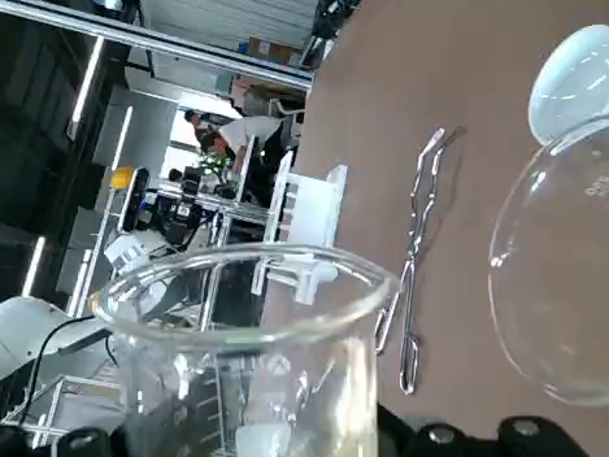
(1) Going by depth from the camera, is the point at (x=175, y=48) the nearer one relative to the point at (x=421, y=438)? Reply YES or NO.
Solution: NO.
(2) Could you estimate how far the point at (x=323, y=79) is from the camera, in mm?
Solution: 1179
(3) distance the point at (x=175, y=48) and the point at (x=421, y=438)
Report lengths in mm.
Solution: 1311
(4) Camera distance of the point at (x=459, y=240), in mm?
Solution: 399
